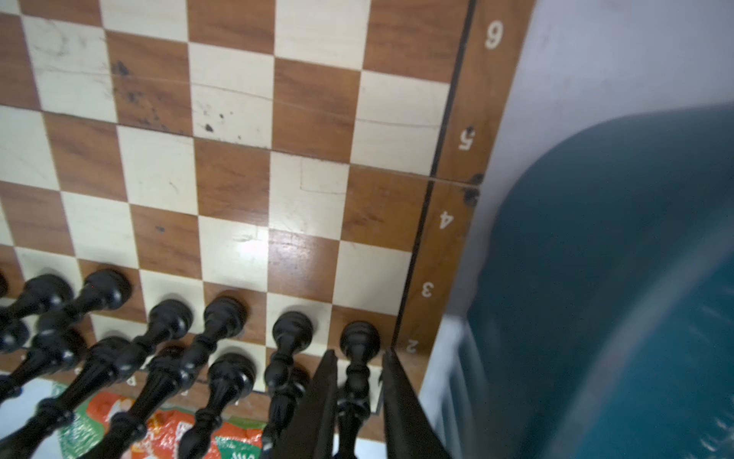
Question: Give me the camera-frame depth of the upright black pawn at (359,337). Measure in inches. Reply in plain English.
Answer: The depth is 3.8 in.

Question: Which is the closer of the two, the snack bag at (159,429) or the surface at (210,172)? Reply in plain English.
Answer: the surface at (210,172)

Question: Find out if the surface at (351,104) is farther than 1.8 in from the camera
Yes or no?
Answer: yes

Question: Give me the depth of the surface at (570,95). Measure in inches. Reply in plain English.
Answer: 3.3 in or so.

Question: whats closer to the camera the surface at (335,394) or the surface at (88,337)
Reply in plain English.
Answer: The surface at (335,394) is closer to the camera.

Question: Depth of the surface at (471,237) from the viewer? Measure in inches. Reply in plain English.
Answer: 4.0 in.

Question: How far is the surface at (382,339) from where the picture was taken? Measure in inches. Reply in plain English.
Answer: Maybe 4.0 in.

